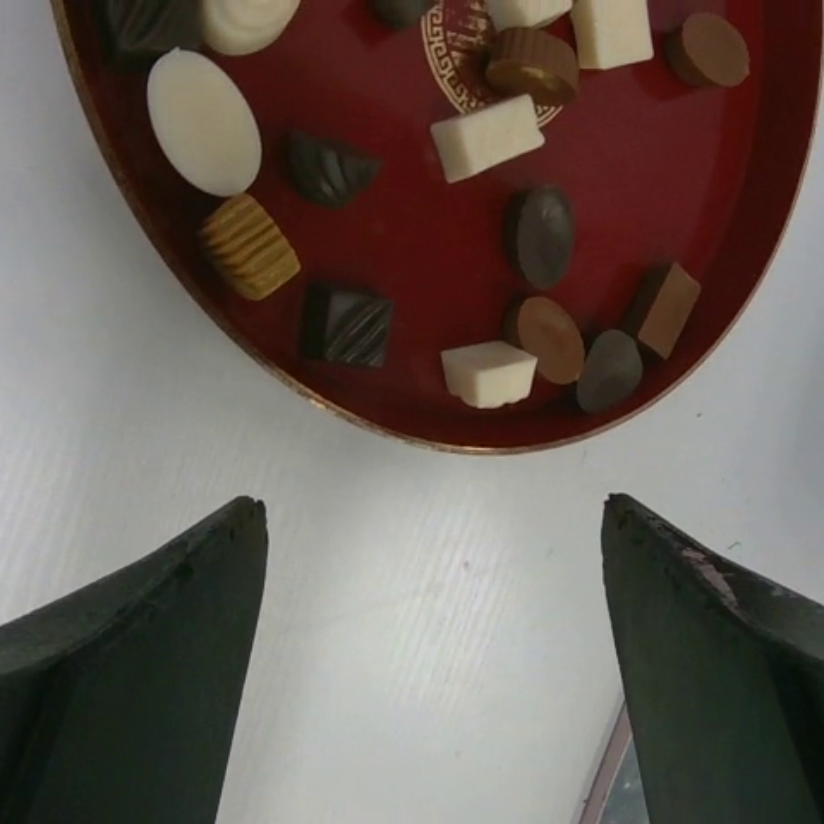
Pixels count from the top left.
Where should a text box go to avoid covering the red plate at pixel (673, 162), left or right? Return JSON.
=> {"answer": "left"}
A puck slides from the red plate at pixel (673, 162) horizontally toward the left border of the image. Will it go over the image's central vertical line? Return JSON.
=> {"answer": "yes"}
